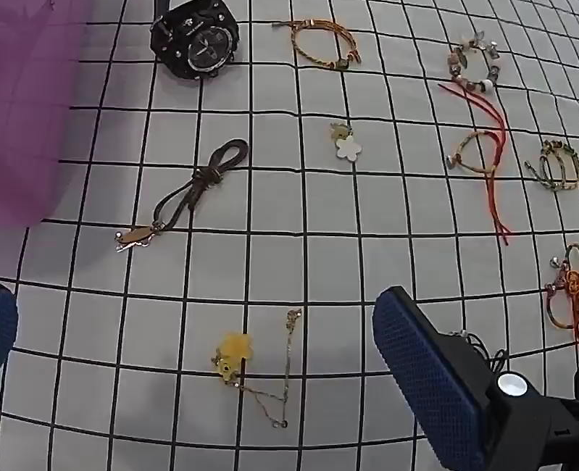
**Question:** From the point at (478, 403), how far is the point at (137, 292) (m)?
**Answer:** 0.234

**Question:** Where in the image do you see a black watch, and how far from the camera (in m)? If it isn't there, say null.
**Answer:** (196, 38), 0.292m

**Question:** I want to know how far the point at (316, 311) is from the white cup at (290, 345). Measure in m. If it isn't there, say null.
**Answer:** null

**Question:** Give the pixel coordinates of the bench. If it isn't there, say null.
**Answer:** null

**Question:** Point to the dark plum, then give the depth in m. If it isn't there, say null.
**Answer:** null

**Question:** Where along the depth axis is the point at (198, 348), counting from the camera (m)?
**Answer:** 0.266

